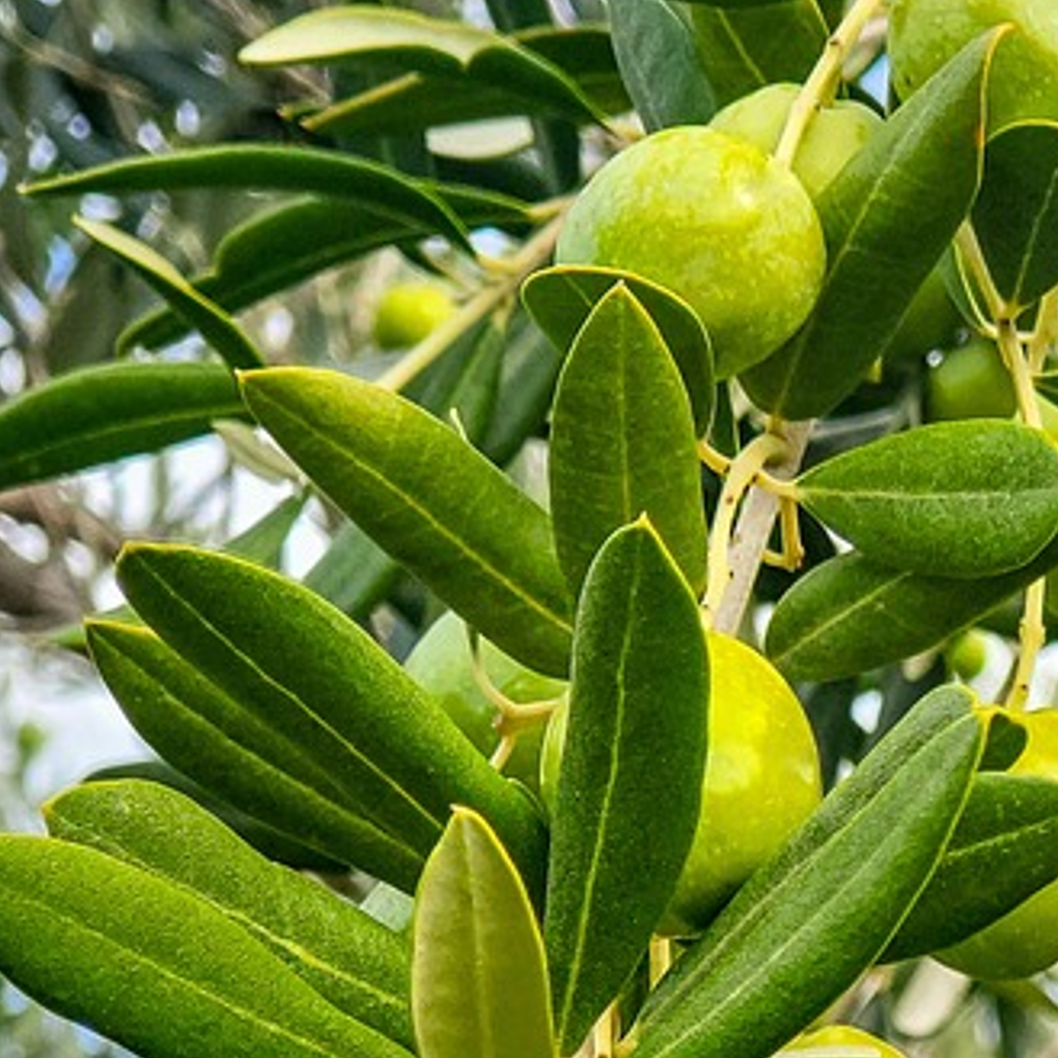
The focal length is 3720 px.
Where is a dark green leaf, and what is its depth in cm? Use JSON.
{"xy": [625, 773], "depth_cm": 30.0}
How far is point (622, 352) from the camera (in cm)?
31.5
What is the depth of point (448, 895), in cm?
28.4
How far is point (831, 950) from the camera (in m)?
0.289
